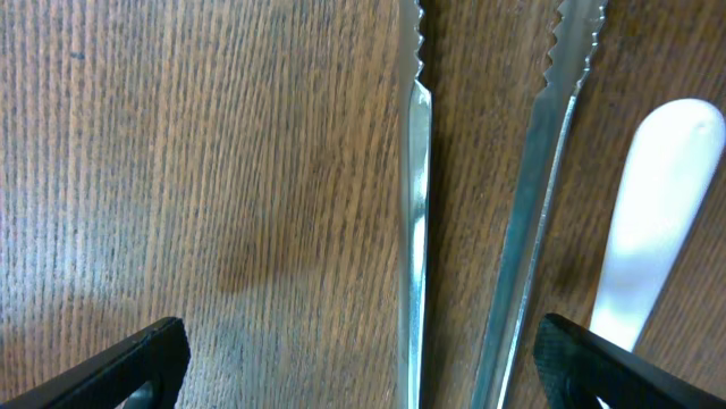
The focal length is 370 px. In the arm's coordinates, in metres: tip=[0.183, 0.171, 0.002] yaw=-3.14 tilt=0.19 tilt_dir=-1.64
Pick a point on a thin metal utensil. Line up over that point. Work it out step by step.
Thin metal utensil: at (414, 96)
Going straight down, the gripper lands at: (360, 305)
Offset right in the picture ≈ 0.014 m
Offset up in the picture ≈ 0.060 m
Picture right, in the arm's axes = (cos(yaw), sin(yaw)) = (cos(-3.14), sin(-3.14)) = (-1.000, -0.002)
Picture up, in the arm's axes = (-sin(yaw), cos(yaw)) = (0.002, -1.000)
Move = offset right × picture right + offset up × picture up = 0.014 × (-1.000, -0.002) + 0.060 × (0.002, -1.000) = (-0.014, -0.060) m
New position = tip + move = (0.183, 0.171) + (-0.014, -0.060) = (0.169, 0.111) m
Distance to move = √((-0.014)² + (-0.060)²) = 0.062 m
Lined up to begin with (within 0.02 m)? 0.062 ≥ 0.02, so no
